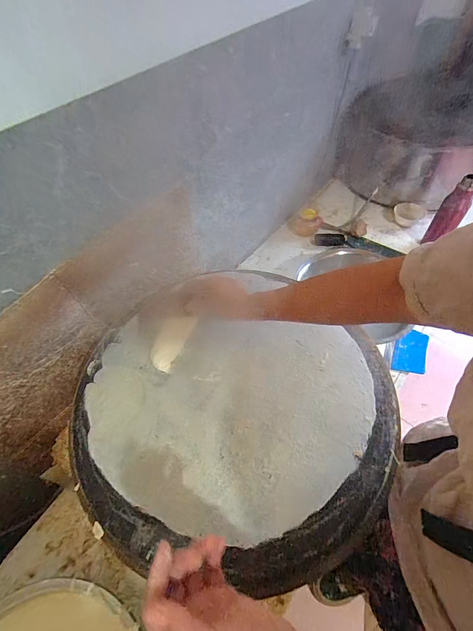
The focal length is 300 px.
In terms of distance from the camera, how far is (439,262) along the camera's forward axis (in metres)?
0.306

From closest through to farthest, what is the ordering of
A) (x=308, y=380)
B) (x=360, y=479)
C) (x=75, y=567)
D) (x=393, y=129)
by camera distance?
(x=360, y=479), (x=308, y=380), (x=75, y=567), (x=393, y=129)

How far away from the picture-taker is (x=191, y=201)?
744mm

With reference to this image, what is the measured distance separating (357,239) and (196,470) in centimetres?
100.5

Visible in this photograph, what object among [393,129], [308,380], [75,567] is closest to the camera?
[308,380]

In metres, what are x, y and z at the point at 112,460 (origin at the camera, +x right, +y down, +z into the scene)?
(-0.191, 0.223, 0.458)

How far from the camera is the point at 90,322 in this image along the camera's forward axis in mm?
664

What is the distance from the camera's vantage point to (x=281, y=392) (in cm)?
49.7

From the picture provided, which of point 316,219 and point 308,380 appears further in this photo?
point 316,219

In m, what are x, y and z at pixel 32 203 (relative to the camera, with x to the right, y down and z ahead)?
(-0.315, -0.173, 0.459)

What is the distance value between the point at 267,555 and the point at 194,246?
696 millimetres

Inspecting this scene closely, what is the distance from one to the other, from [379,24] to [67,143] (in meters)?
1.030

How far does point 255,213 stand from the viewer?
1.026m

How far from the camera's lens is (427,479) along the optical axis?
0.450 meters

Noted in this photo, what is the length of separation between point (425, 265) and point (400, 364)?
0.598 metres

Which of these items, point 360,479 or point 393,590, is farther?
point 393,590

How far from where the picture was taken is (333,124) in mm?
1141

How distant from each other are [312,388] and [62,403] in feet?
1.998

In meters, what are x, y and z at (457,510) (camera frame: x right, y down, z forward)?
(0.271, 0.239, 0.365)

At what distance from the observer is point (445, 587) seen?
389mm

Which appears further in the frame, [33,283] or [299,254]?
[299,254]

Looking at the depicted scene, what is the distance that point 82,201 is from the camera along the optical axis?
0.520 meters

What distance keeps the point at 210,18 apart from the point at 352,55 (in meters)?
0.459
